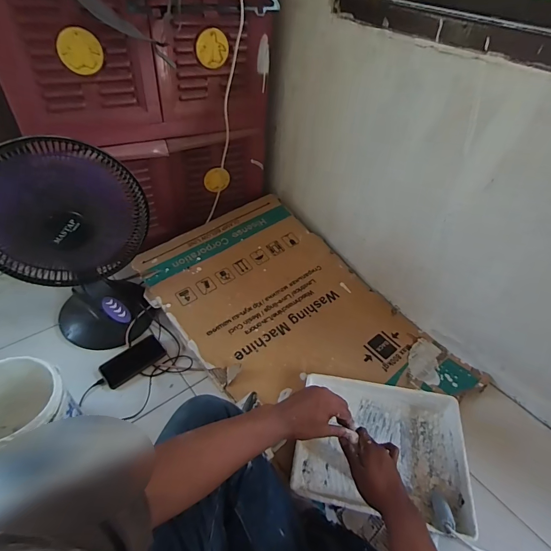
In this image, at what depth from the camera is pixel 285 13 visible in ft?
3.419

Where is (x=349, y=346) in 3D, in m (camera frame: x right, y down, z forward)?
(0.220, 0.212, 1.030)

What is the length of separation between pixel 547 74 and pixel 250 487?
0.908m

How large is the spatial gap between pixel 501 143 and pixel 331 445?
766mm

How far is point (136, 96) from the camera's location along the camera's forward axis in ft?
3.091

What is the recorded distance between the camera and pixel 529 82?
0.671m

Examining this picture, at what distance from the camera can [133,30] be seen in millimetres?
838

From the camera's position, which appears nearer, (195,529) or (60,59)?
(195,529)

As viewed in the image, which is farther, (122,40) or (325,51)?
(325,51)

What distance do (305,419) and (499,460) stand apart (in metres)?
0.587

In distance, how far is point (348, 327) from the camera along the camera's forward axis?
1.072 metres

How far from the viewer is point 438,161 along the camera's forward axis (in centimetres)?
85.4

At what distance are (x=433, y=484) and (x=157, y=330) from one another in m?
0.793

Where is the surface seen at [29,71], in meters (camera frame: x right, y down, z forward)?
(-0.572, -0.475, 0.803)

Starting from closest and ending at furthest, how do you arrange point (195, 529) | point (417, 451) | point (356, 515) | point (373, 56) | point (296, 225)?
point (195, 529) < point (356, 515) < point (417, 451) < point (373, 56) < point (296, 225)

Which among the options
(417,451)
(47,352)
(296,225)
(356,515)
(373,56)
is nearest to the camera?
(356,515)

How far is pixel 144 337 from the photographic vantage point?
99.7 centimetres

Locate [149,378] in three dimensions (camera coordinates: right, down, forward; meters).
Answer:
(-0.332, 0.271, 0.909)

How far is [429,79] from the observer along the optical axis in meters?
0.808

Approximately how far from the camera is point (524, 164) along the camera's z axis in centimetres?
72.6

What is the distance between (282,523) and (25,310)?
0.966m

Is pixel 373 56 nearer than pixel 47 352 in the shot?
Yes

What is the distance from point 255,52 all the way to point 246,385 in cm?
95.3
